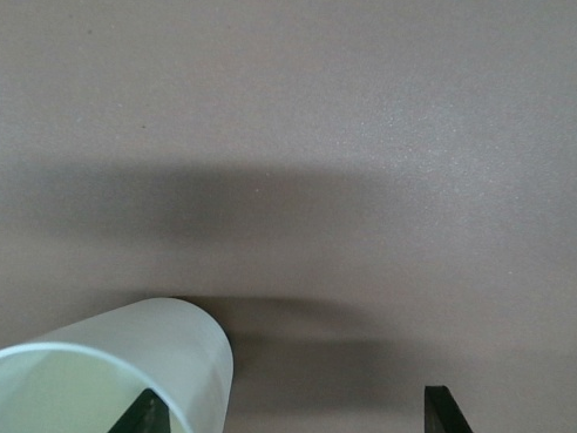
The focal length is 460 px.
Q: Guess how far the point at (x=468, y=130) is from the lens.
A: ~17.7 cm
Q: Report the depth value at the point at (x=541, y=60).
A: ~17.2 cm
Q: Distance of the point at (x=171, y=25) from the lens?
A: ~18.5 cm
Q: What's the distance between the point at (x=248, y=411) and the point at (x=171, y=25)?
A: ~16.2 cm
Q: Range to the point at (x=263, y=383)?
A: ~19.3 cm
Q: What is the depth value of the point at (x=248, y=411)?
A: ~19.4 cm
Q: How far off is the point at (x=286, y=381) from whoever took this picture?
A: ~19.2 cm
